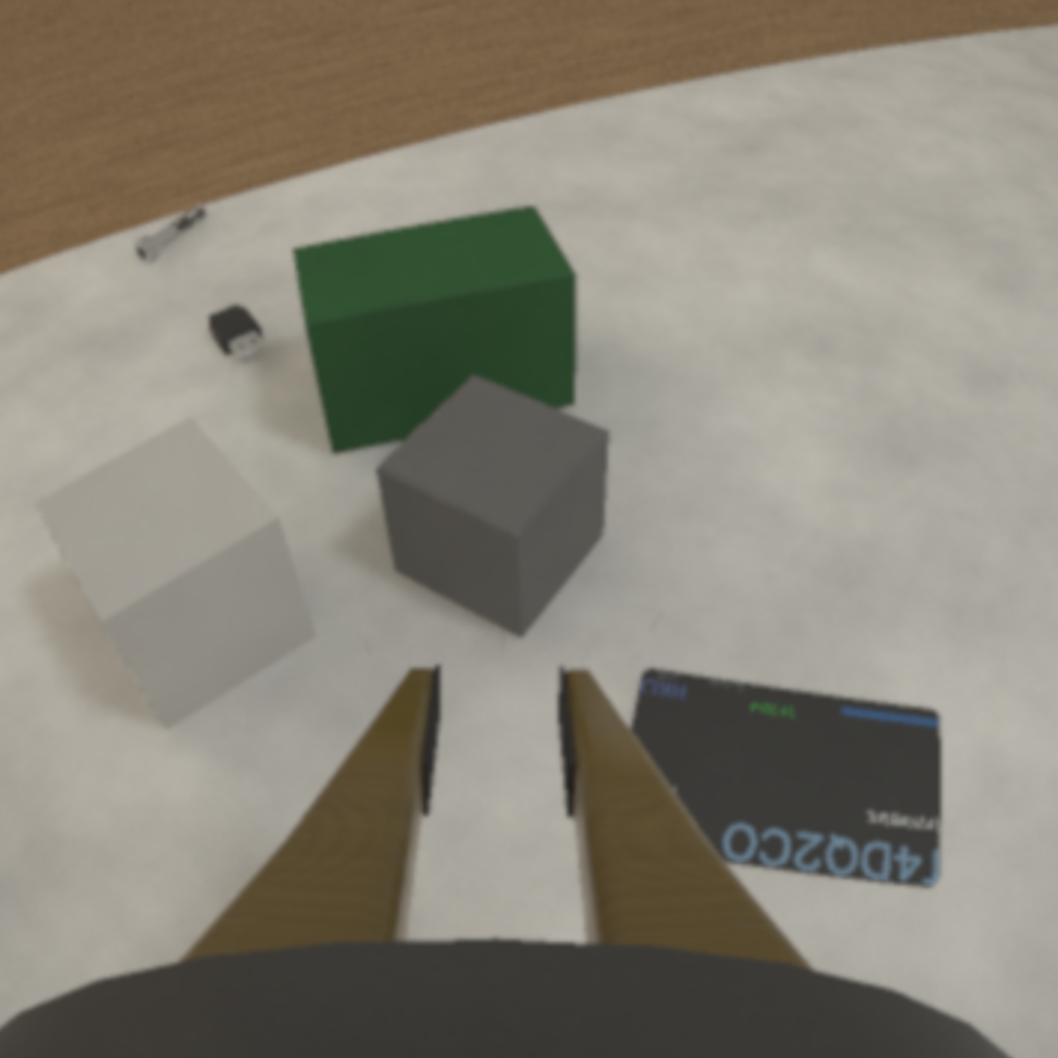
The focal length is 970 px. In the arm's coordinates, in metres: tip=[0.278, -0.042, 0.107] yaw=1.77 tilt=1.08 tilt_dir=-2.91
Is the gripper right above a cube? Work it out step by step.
Cube: pixel (496, 502)
Where the gripper would land if it went straight down: (515, 903)
Gap right in the image ≈ -0.004 m
Gap up in the image ≈ 0.090 m
Image right, in the arm's axes = (cos(yaw), sin(yaw)) = (cos(1.77), sin(1.77)) = (-0.198, 0.980)
Image up, in the arm's axes = (-sin(yaw), cos(yaw)) = (-0.980, -0.198)
Move = gap right × image right + gap up × image up = -0.004 × (-0.198, 0.980) + 0.090 × (-0.980, -0.198) = (-0.087, -0.022) m
New position = tip + move = (0.278, -0.042) + (-0.087, -0.022) = (0.191, -0.064) m
Distance to move = √((-0.087)² + (-0.022)²) = 0.090 m
Lined up (within 0.02 m)? 0.090 ≥ 0.02, so no
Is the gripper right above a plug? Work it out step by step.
Plug: pixel (236, 332)
Where the gripper would land if it went straight down: (515, 903)
Gap right in the image ≈ -0.110 m
Gap up in the image ≈ 0.219 m
Image right, in the arm's axes = (cos(yaw), sin(yaw)) = (cos(1.77), sin(1.77)) = (-0.198, 0.980)
Image up, in the arm's axes = (-sin(yaw), cos(yaw)) = (-0.980, -0.198)
Move = gap right × image right + gap up × image up = -0.110 × (-0.198, 0.980) + 0.219 × (-0.980, -0.198) = (-0.193, -0.151) m
New position = tip + move = (0.278, -0.042) + (-0.193, -0.151) = (0.085, -0.193) m
Distance to move = √((-0.193)² + (-0.151)²) = 0.245 m
Lined up (within 0.02 m)? 0.245 ≥ 0.02, so no
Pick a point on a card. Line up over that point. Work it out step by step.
Card: pixel (800, 776)
Where the gripper would land if it went straight down: (515, 903)
Gap right in the image ≈ 0.074 m
Gap up in the image ≈ 0.031 m
Image right, in the arm's axes = (cos(yaw), sin(yaw)) = (cos(1.77), sin(1.77)) = (-0.198, 0.980)
Image up, in the arm's axes = (-sin(yaw), cos(yaw)) = (-0.980, -0.198)
Move = gap right × image right + gap up × image up = 0.074 × (-0.198, 0.980) + 0.031 × (-0.980, -0.198) = (-0.045, 0.066) m
New position = tip + move = (0.278, -0.042) + (-0.045, 0.066) = (0.233, 0.024) m
Distance to move = √((-0.045)² + 0.066²) = 0.080 m
Lined up to begin with (within 0.02 m)? 0.080 ≥ 0.02, so no
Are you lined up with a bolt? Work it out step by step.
Bolt: pixel (168, 236)
Where the gripper would land if it went straight down: (515, 903)
Gap right in the image ≈ -0.164 m
Gap up in the image ≈ 0.300 m
Image right, in the arm's axes = (cos(yaw), sin(yaw)) = (cos(1.77), sin(1.77)) = (-0.198, 0.980)
Image up, in the arm's axes = (-sin(yaw), cos(yaw)) = (-0.980, -0.198)
Move = gap right × image right + gap up × image up = -0.164 × (-0.198, 0.980) + 0.300 × (-0.980, -0.198) = (-0.262, -0.220) m
New position = tip + move = (0.278, -0.042) + (-0.262, -0.220) = (0.016, -0.262) m
Distance to move = √((-0.262)² + (-0.220)²) = 0.342 m
Lined up (within 0.02 m)? 0.342 ≥ 0.02, so no
